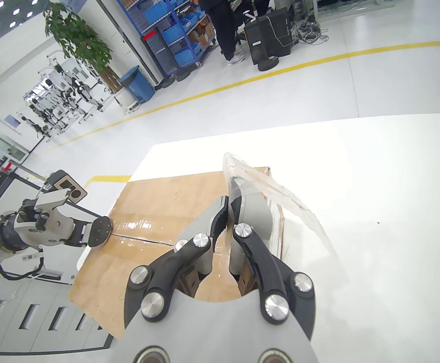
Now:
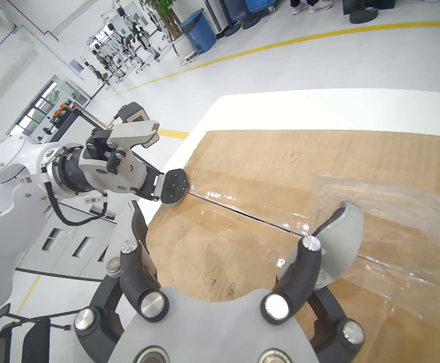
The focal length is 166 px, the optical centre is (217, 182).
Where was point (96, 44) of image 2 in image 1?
[33, 99]
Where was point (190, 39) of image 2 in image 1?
[130, 91]
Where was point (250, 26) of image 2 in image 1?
[183, 78]
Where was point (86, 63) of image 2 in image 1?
[23, 118]
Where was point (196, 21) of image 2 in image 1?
[133, 76]
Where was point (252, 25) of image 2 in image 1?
[185, 78]
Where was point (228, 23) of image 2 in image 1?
[163, 77]
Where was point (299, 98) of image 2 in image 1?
[211, 142]
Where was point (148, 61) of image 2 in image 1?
[91, 112]
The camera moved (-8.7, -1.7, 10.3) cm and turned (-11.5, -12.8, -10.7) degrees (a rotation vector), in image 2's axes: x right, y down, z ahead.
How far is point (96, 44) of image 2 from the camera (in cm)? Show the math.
Match in image 1: (33, 99)
Lens distortion: too large to triangulate
Depth by eye ≈ 360.8 cm
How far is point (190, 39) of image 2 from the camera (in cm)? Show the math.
Match in image 1: (130, 91)
Lens distortion: too large to triangulate
Depth by eye ≈ 289.4 cm
